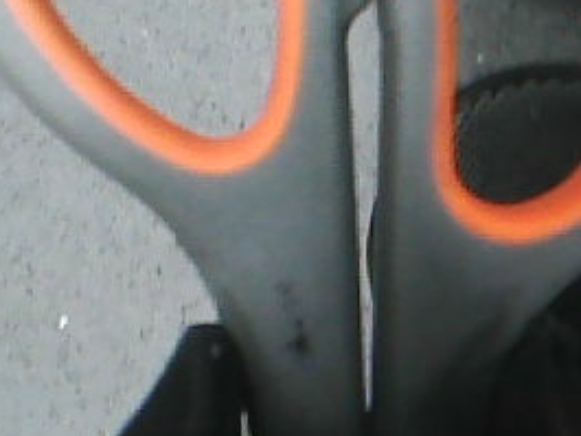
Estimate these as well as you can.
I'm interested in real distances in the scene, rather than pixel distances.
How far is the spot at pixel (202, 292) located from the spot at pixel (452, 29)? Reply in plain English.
Around 33.0 centimetres, point to point.
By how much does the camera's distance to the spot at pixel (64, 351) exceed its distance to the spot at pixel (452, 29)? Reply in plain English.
Depth difference is 34.7 centimetres.
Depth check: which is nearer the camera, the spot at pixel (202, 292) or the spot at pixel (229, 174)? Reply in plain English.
The spot at pixel (229, 174) is nearer the lens.
